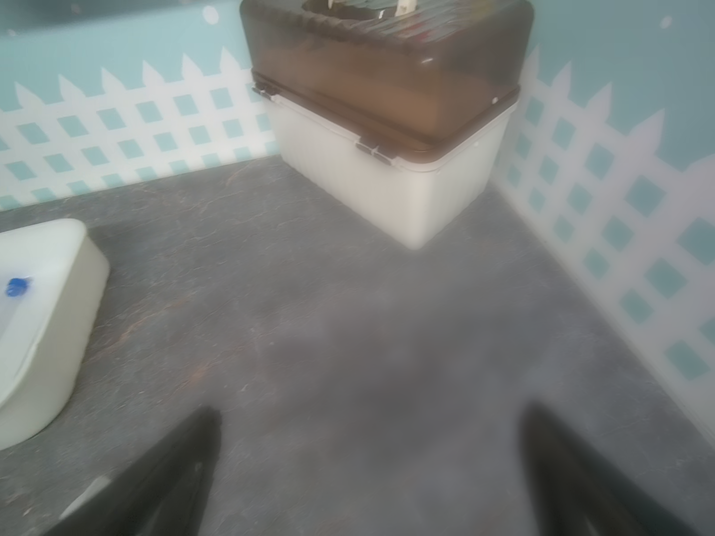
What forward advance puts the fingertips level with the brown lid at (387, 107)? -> Approximately 25.8 centimeters.
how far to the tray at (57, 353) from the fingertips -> I estimate 35.5 centimeters.
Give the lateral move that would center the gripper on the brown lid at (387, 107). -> Should be 2.0 centimeters to the right.
